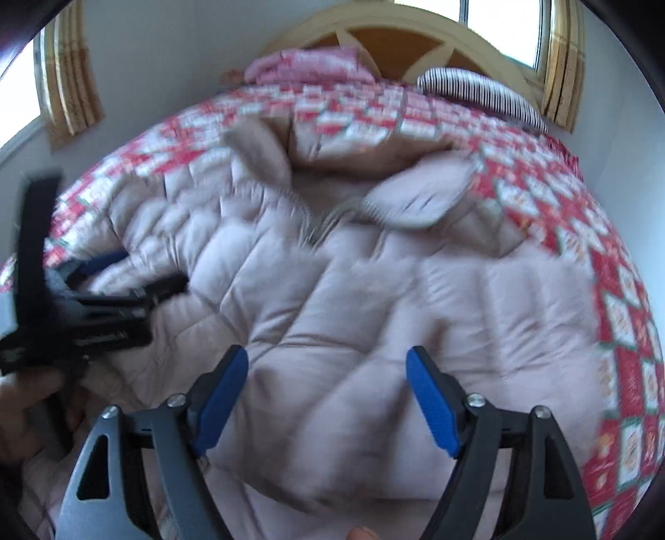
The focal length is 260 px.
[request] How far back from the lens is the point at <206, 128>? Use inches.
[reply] 17.6 in
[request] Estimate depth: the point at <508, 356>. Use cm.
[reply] 11.0 cm
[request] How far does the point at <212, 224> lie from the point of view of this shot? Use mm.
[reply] 174 mm
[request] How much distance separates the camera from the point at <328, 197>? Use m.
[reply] 0.204 m
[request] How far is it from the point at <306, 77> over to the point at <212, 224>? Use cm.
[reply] 96.3 cm
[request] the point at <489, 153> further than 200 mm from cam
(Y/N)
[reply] Y
